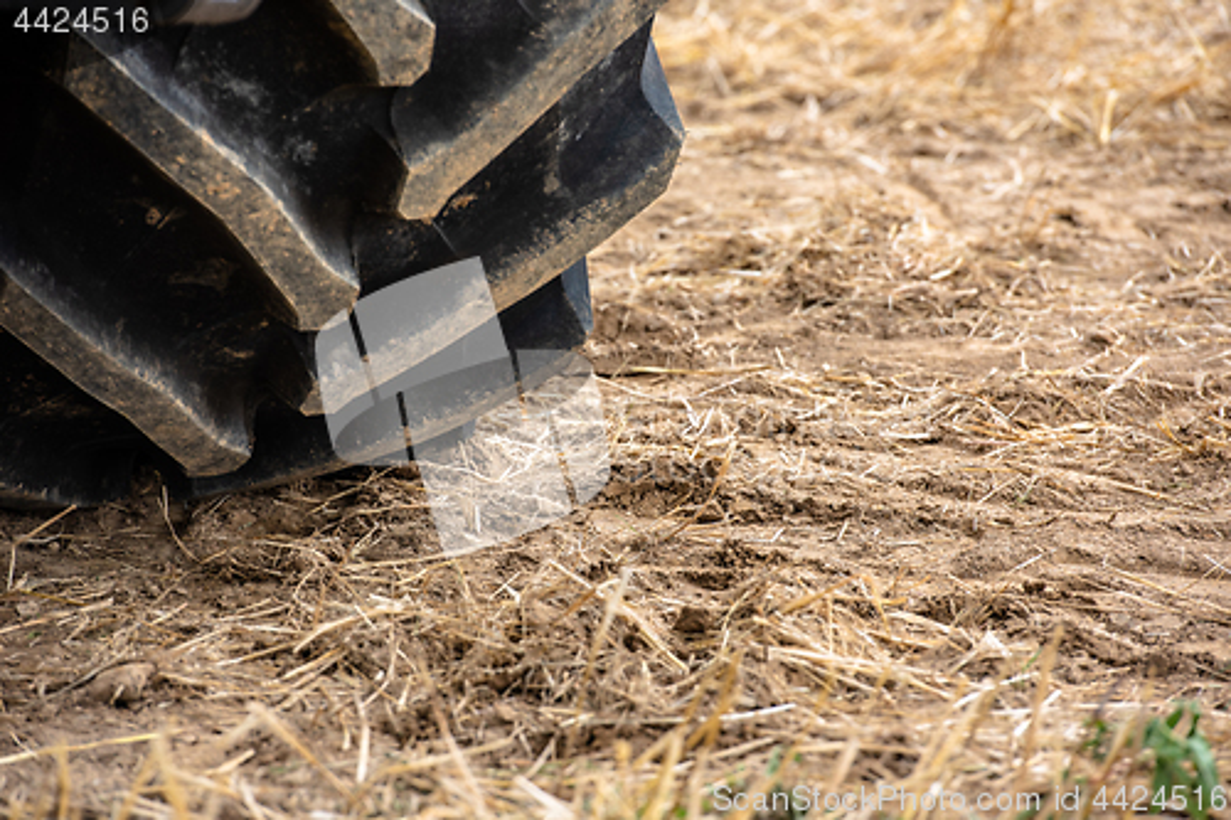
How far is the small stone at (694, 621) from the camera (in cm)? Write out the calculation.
Endpoints: (675, 620), (715, 620)
Actual span ≈ 2.8 cm
Apparent span = 715 - 675 = 40 px
Focal length ≈ 3730 px
Distance = focal length * actual span / apparent span = 3730 * 2.8 / 40 = 261.1 cm
